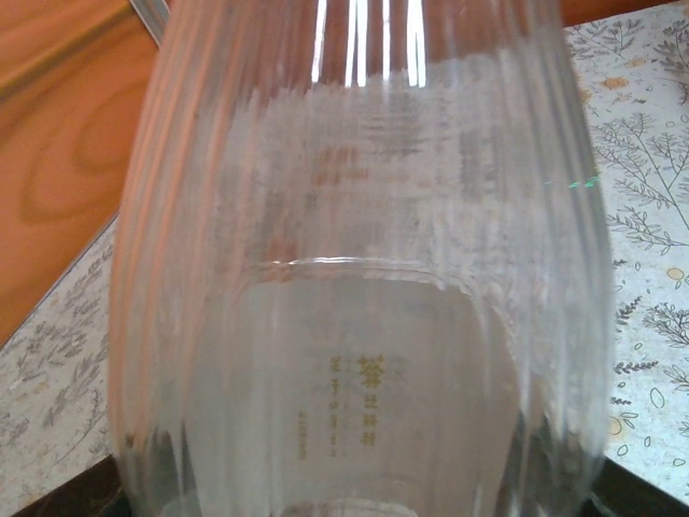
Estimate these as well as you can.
### At what distance from the camera does the surface at 658,301 appear?
A: 239 mm
B: 170 mm
A

### Figure out whether the surface at 570,31 or the surface at 628,405 is nearer the camera.
A: the surface at 570,31
B: the surface at 628,405
B

### Measure how far the surface at 76,449 and the surface at 628,405 are from each other.
A: 371 mm
B: 183 mm
A

### quick q: the surface at 650,316 farther from cam than the surface at 635,120?
A: No
B: Yes
A

### How far away from the viewer does the surface at 76,449 sit?
A: 318 mm
B: 553 mm
A

### From the camera, how far is the surface at 604,360?
A: 347 mm
B: 228 mm
B

